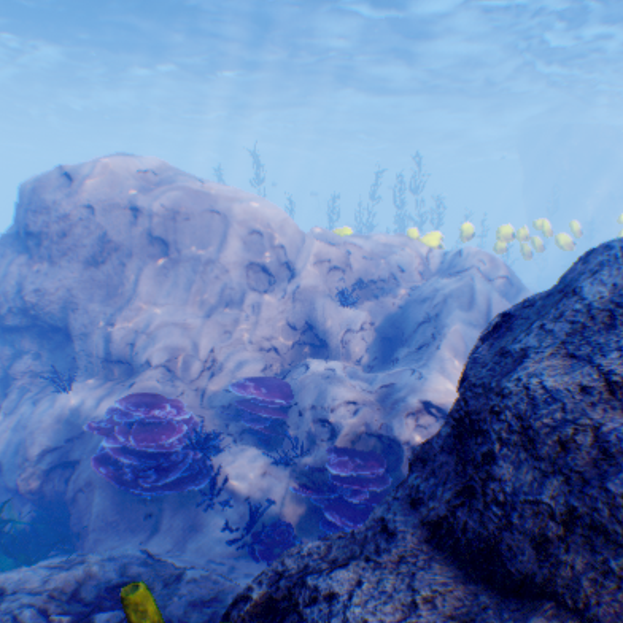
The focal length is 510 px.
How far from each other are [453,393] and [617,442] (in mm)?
5077

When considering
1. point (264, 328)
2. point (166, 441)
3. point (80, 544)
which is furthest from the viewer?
point (264, 328)

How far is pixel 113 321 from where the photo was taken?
29.6 ft

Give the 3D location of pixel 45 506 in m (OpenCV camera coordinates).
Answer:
(-4.21, 3.10, 7.73)

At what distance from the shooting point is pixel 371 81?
3160 centimetres

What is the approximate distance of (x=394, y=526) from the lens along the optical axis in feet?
7.45

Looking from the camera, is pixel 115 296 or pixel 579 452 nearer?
pixel 579 452

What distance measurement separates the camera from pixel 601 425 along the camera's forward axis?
1.94m

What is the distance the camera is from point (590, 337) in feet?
7.25

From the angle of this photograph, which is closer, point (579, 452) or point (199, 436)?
point (579, 452)

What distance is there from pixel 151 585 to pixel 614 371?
381 cm

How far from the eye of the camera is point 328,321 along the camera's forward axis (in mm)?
9009

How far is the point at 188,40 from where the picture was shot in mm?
25859

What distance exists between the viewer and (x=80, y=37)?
1026 inches

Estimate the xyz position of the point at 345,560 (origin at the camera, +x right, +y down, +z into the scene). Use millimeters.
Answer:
(160, 1171, 2261)

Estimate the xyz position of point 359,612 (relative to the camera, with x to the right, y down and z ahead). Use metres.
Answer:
(0.20, 1.24, 1.96)

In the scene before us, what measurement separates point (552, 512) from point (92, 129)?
58666 millimetres

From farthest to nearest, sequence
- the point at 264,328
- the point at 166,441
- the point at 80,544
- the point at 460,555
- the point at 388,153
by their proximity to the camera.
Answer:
the point at 388,153
the point at 264,328
the point at 80,544
the point at 166,441
the point at 460,555

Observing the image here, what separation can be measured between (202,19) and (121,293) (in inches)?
719

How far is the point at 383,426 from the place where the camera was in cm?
665

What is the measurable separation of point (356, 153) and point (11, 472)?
191 ft

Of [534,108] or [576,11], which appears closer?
[576,11]

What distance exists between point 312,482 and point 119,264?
218 inches
